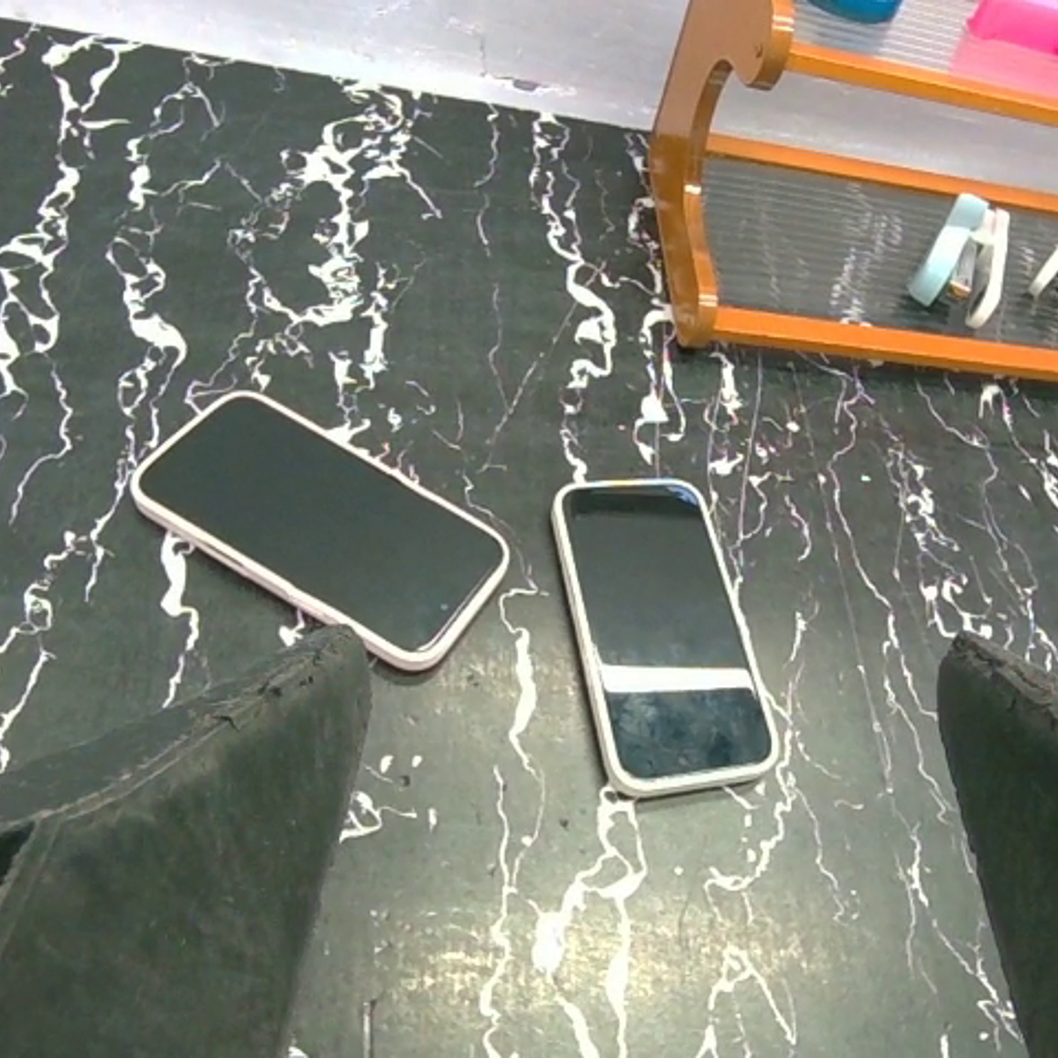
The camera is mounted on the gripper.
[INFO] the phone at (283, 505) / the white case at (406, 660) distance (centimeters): 8.9
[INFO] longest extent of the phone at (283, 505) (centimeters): 15.1
